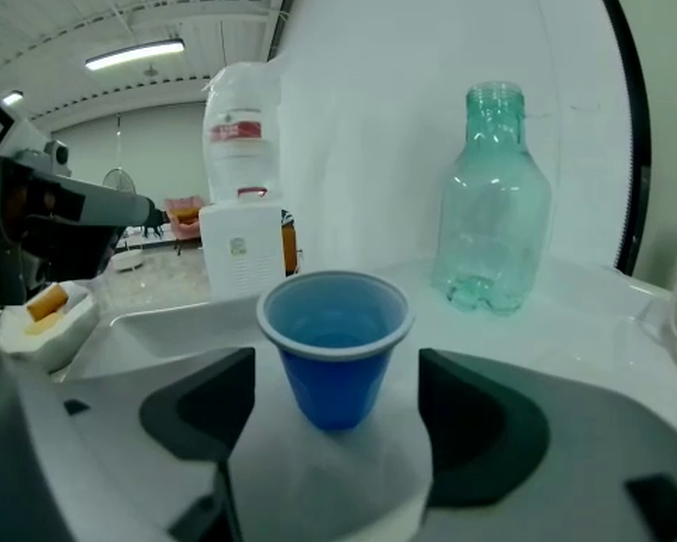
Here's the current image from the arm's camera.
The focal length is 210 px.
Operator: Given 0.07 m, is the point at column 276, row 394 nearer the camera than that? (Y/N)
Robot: N
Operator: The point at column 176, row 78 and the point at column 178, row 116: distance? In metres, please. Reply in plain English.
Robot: It's about 0.666 m.
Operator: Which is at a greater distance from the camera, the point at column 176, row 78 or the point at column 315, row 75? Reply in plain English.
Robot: Looks like the point at column 176, row 78.
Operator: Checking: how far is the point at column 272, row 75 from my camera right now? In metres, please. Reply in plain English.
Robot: 0.531 m, roughly.
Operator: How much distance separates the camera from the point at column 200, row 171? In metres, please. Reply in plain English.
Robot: Approximately 2.952 m.
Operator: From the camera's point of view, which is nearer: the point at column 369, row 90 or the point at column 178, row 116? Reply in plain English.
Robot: The point at column 369, row 90 sits closer.
